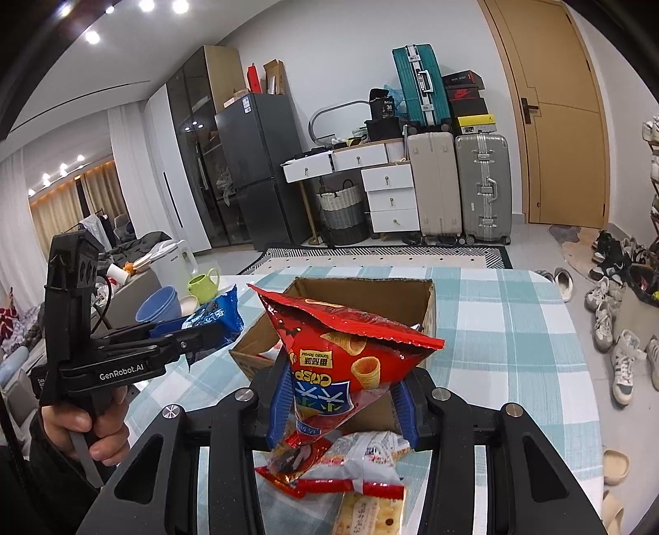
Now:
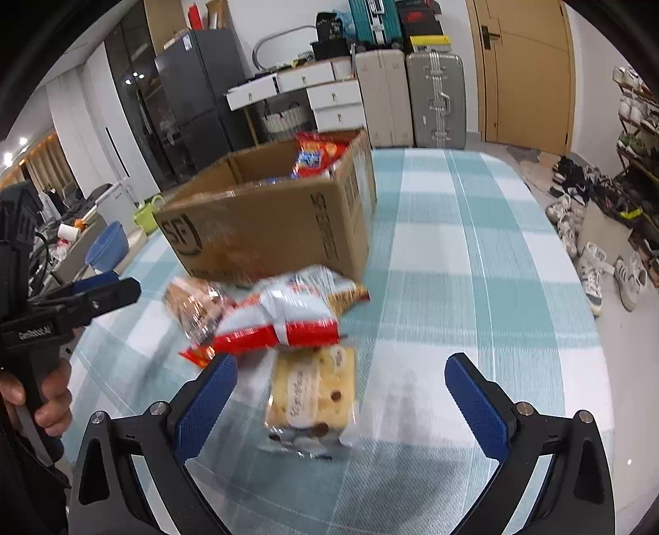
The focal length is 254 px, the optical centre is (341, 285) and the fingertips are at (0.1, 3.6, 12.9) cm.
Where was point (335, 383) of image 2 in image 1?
[389, 513]
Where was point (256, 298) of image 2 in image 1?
[339, 460]
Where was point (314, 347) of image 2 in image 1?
[381, 496]
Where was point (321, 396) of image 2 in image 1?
[378, 521]
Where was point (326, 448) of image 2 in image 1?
out of view
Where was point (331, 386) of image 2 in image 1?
[387, 515]
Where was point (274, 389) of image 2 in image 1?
[342, 512]
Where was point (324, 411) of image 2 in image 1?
[379, 531]
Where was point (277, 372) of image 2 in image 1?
[345, 501]
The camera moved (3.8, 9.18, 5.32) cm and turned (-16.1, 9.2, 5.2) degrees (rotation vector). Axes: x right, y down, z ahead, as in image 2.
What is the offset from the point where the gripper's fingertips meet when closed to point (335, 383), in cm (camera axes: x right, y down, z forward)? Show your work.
In image 1: (389, 513)
Lens distortion: too large to triangulate
Estimated depth ≈ 18.1 cm
Right of the camera ≈ -0.4 cm
Down from the camera ≈ 7.4 cm
From the fingertips = (right, down, depth) - fingertips = (-0.4, 7.4, 18.1) - (0.1, 3.6, 12.9) = (-0.5, 3.8, 5.2) cm
Between the fingers? no
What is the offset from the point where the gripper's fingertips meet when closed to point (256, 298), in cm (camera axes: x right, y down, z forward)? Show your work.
In image 1: (339, 460)
Lens distortion: too large to triangulate
Estimated depth ≈ 17.7 cm
Right of the camera ≈ -6.2 cm
Down from the camera ≈ 1.0 cm
From the fingertips = (right, down, depth) - fingertips = (-6.2, 1.0, 17.7) - (0.1, 3.6, 12.9) = (-6.3, -2.6, 4.8) cm
Between the fingers? no
